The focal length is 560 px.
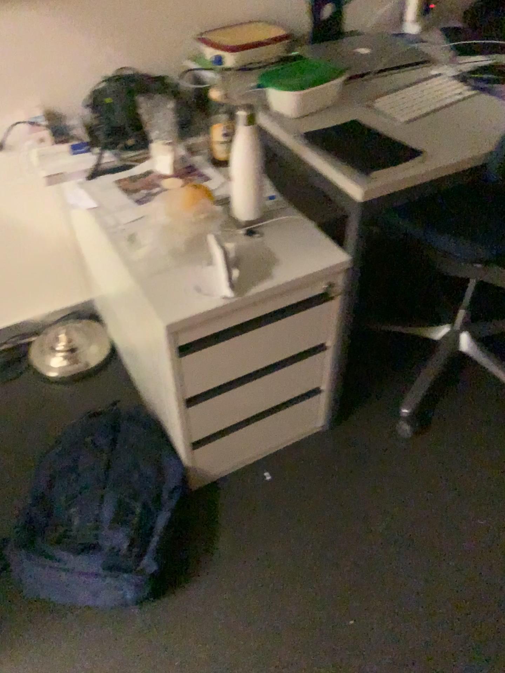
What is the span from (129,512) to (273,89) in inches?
41.2

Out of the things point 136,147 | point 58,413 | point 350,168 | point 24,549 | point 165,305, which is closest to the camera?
point 165,305

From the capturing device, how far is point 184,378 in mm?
1174

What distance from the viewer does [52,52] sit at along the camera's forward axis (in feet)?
4.60

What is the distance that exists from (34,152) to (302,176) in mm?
979

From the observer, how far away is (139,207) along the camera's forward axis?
1.30 meters

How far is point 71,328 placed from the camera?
1860mm

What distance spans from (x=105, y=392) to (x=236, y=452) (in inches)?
20.3

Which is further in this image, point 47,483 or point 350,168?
point 47,483

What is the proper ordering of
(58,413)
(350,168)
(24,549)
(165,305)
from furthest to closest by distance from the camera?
(58,413) → (24,549) → (350,168) → (165,305)

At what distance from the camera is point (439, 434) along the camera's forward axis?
1.59m

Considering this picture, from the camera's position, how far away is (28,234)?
1666 mm

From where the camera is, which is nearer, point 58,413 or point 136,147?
point 136,147

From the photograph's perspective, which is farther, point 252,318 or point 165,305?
point 252,318

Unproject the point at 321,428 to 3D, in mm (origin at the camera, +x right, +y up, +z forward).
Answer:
(193, -276, 1566)

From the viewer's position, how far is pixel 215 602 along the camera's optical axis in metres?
1.27

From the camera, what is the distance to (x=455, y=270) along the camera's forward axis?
165 cm

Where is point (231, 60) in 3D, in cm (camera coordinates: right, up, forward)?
(-5, 72, 150)

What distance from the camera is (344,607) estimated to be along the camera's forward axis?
1250 millimetres

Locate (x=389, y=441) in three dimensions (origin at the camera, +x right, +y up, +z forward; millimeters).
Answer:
(385, -314, 1571)

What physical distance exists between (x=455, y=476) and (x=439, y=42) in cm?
125

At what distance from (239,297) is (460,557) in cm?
83

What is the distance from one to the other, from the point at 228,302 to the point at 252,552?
64cm
